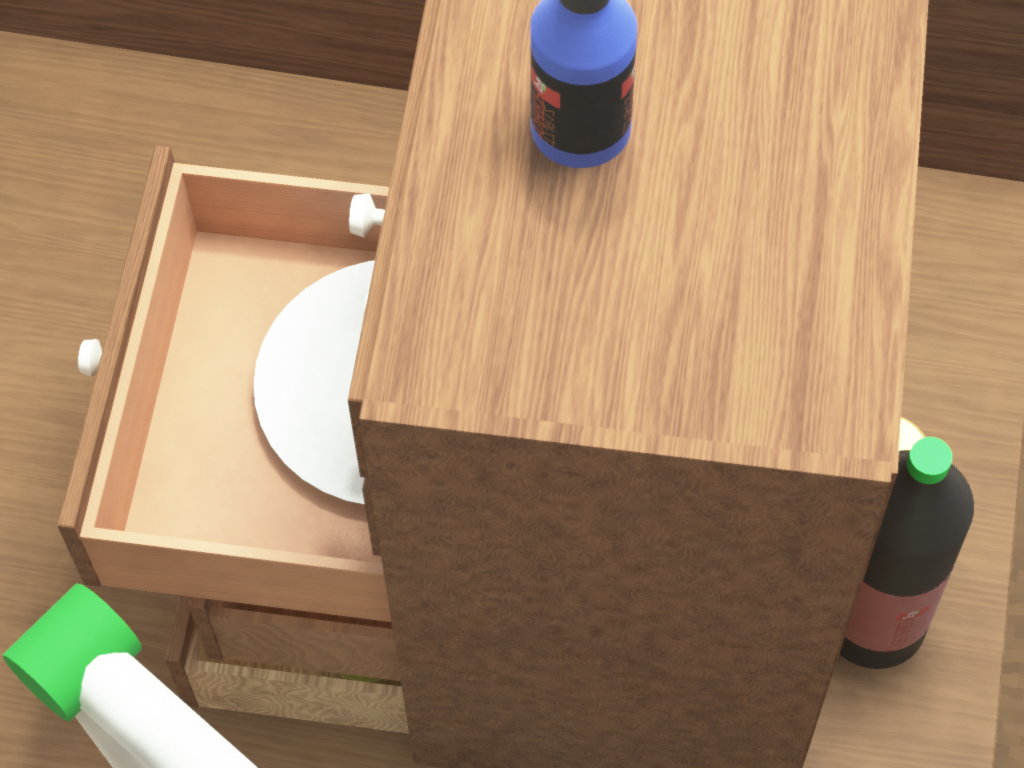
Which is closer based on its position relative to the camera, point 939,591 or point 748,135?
point 748,135

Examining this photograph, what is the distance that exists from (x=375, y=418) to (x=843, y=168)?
1.069 feet

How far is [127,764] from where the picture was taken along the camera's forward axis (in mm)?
1407

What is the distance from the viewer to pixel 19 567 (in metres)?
1.910

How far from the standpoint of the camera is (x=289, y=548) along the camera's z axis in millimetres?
1635

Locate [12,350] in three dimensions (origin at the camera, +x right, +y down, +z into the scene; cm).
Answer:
(-44.8, -3.0, 201.0)

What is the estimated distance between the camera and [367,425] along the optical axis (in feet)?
4.221

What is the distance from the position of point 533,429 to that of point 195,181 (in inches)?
20.62

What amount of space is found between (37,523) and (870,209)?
0.885 metres

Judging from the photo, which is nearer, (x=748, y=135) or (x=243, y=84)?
(x=748, y=135)

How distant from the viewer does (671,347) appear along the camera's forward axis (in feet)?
4.266

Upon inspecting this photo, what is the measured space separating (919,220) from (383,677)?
0.697 meters

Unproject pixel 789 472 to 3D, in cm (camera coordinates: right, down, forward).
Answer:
(15.7, 5.0, 126.4)

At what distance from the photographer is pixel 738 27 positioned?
1407 millimetres

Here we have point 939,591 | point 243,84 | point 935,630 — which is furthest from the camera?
point 243,84

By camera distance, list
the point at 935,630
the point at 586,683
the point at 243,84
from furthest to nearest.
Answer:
the point at 243,84, the point at 935,630, the point at 586,683

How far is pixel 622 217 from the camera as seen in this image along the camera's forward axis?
1342mm

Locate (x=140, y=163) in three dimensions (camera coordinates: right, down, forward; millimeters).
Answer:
(-348, -207, 2102)

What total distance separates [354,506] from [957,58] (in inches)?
27.08

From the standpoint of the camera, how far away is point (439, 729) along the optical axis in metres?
1.739

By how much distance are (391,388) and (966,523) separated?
21.93 inches

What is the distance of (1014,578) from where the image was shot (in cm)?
256.3
